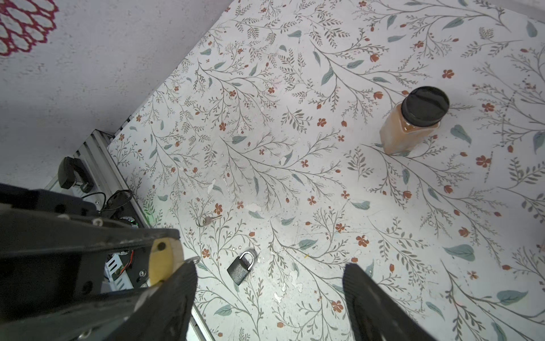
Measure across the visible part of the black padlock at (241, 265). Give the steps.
True size ≈ 5.1 cm
Edge pixels: (232, 278), (252, 253)
Size in pixels = √((252 − 232)² + (278 − 253)²) = 32 px
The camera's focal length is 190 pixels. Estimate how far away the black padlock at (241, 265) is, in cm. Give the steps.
Distance from the camera = focal length × true size ÷ size in pixels = 190 × 5.1 ÷ 32 = 30.3 cm
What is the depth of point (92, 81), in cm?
46.1
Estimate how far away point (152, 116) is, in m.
0.478
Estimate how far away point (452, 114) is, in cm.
29.9
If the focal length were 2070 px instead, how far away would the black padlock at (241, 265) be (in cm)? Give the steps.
Distance from the camera = focal length × true size ÷ size in pixels = 2070 × 5.1 ÷ 32 = 329.9 cm
